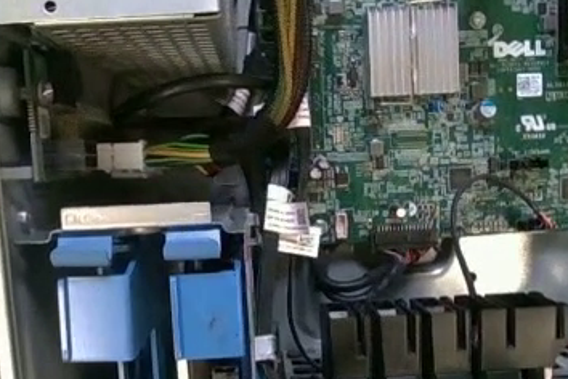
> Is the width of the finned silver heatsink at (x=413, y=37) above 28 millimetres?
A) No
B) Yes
B)
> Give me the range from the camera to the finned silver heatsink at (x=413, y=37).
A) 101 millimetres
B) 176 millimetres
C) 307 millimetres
C)
